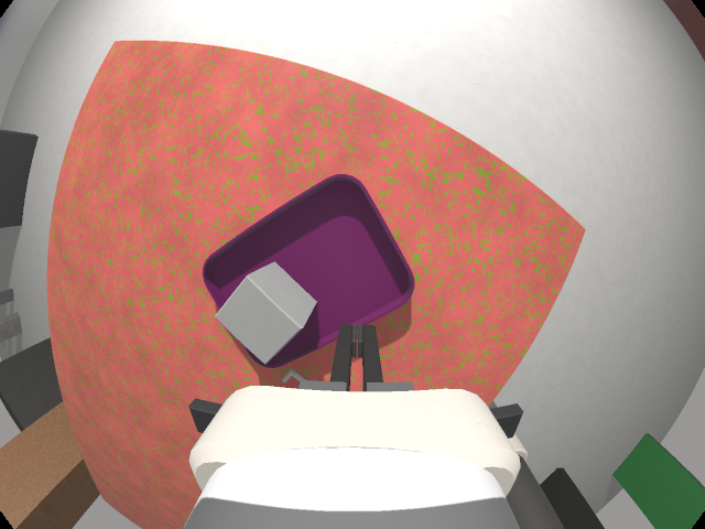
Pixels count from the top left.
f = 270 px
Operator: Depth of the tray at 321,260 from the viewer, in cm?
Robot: 23.5 cm
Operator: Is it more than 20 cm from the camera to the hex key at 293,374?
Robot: yes
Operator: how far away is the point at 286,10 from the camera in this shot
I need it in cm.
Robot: 69.4 cm
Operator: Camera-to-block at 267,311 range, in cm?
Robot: 17.6 cm
